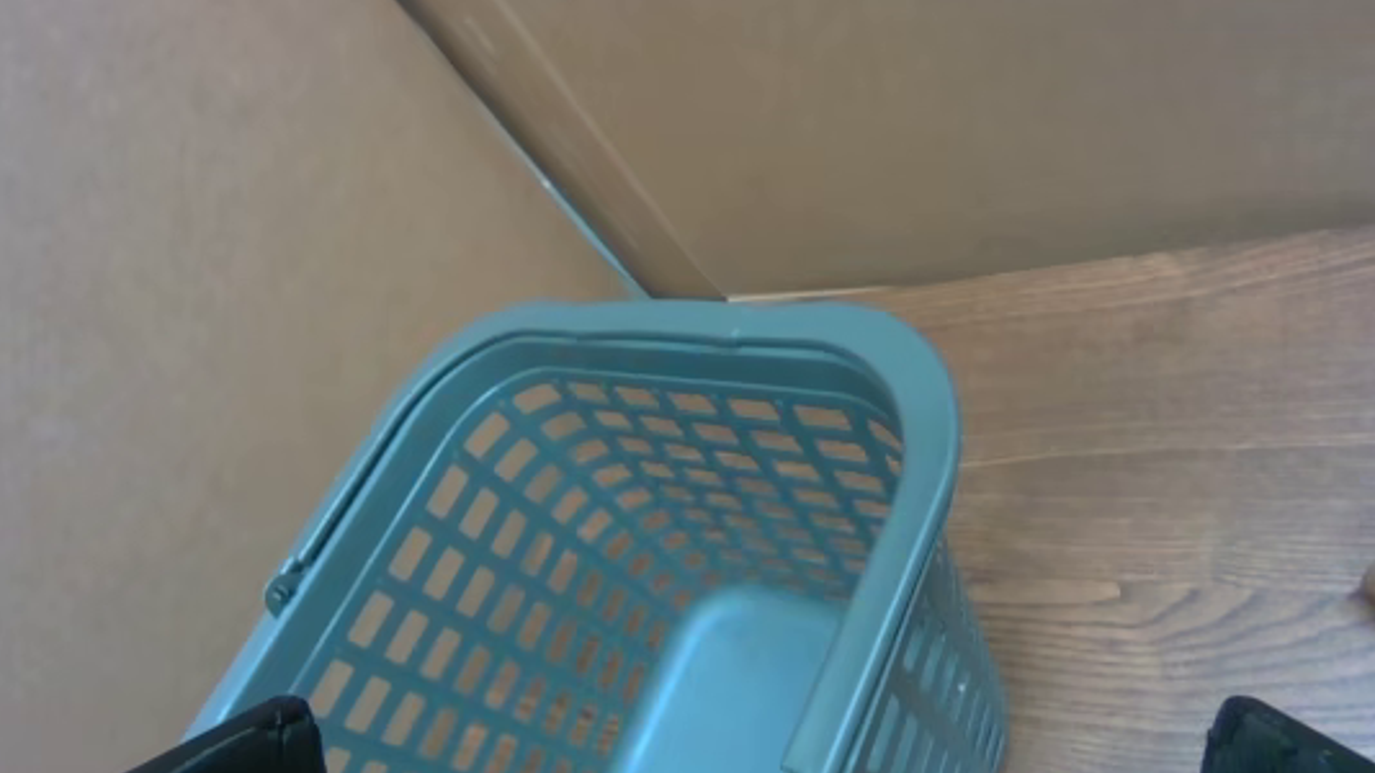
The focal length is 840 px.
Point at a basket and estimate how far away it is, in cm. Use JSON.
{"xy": [619, 560], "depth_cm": 52.0}
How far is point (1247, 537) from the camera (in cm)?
46.0
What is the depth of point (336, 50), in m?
0.627
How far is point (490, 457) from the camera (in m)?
0.453
